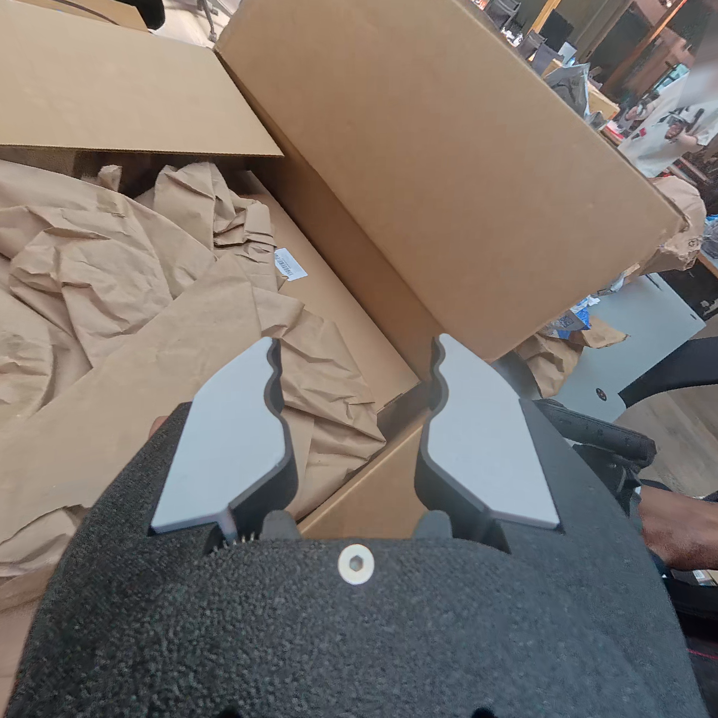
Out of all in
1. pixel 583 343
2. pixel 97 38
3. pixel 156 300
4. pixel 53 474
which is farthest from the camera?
pixel 583 343

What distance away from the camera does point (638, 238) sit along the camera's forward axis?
0.250m

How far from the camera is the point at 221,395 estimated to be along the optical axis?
3.59 inches

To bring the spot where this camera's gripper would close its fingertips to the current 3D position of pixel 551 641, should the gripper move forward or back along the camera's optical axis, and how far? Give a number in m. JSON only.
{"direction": "back", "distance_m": 0.102}

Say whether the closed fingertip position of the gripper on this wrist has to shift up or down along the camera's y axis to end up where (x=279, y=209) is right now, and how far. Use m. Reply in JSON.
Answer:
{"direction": "up", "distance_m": 0.202}

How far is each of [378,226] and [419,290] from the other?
0.087 m

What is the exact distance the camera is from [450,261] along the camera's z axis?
1.001 feet

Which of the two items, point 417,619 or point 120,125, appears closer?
point 417,619

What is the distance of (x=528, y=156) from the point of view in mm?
272

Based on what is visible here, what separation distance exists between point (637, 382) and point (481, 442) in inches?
60.27

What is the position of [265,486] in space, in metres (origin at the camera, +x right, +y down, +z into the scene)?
(-0.021, 0.028, 0.067)

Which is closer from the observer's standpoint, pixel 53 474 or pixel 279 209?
pixel 53 474

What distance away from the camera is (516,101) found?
271 mm

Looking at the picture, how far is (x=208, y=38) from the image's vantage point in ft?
7.829

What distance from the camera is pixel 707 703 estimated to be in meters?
0.188

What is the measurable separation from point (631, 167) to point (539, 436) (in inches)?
11.87

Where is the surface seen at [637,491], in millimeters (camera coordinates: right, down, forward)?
(238, 113, 258)

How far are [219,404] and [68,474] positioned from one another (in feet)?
0.453

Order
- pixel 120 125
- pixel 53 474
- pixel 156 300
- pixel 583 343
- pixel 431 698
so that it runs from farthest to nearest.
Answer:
pixel 583 343
pixel 120 125
pixel 156 300
pixel 53 474
pixel 431 698

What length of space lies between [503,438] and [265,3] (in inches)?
22.06

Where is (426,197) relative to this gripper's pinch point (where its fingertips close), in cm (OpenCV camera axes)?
(7.0, -15.6, 16.6)

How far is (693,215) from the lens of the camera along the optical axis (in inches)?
44.65

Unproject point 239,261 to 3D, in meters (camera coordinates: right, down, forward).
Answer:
(-0.114, -0.093, 0.288)

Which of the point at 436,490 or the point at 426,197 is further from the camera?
the point at 426,197

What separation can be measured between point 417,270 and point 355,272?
9.3cm

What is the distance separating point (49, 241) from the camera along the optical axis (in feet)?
0.723

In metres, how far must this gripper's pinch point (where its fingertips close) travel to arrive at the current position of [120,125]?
0.332
